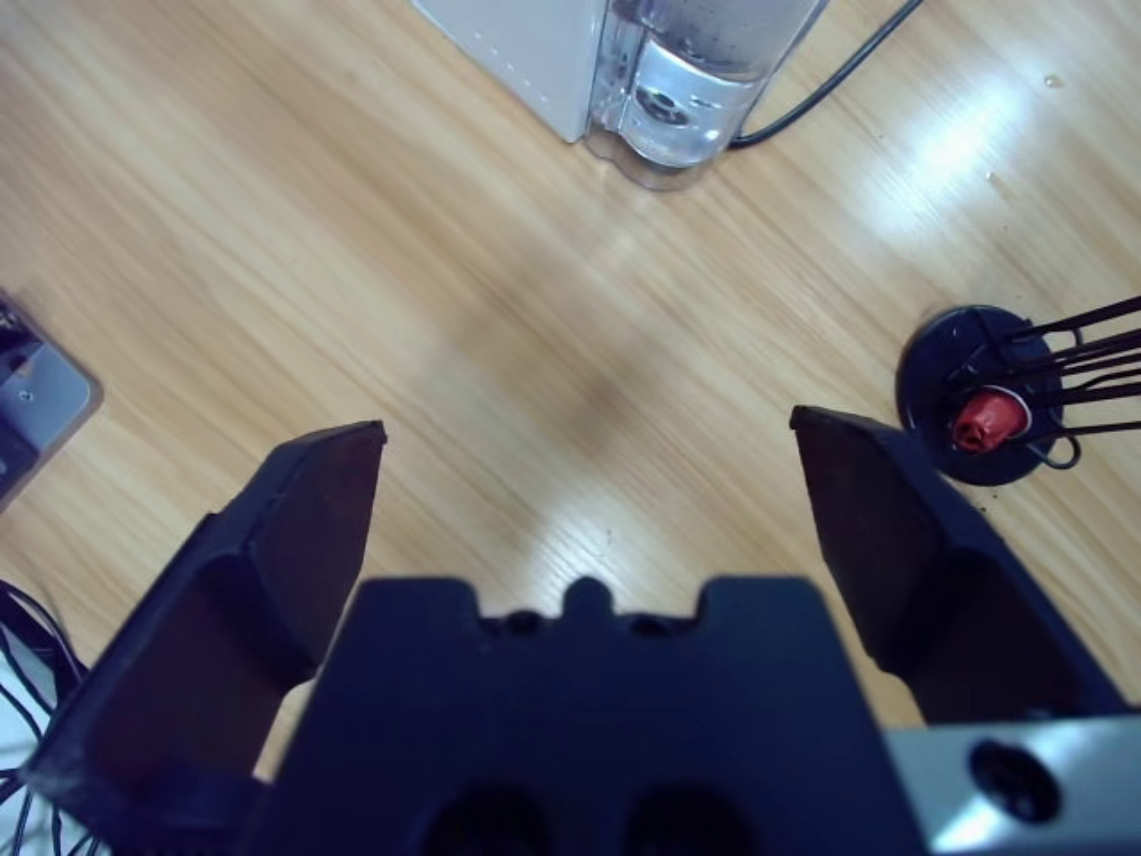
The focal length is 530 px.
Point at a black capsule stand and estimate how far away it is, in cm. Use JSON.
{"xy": [972, 348], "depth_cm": 31.6}
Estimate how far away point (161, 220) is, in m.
0.277
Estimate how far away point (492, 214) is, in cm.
29.8
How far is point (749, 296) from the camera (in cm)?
31.4
